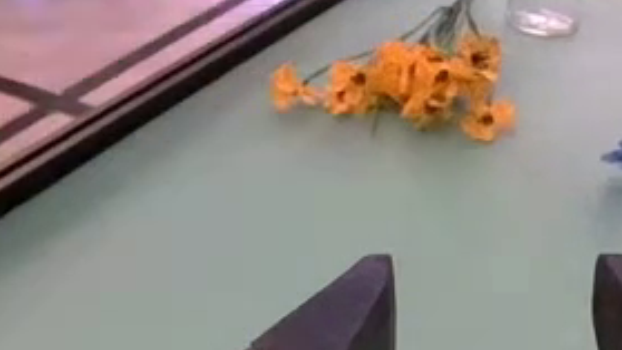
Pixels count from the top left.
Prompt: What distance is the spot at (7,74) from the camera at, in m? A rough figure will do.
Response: 2.30 meters

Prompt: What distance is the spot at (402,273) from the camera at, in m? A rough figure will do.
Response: 0.33 meters

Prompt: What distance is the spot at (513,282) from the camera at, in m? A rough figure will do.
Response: 0.32 meters

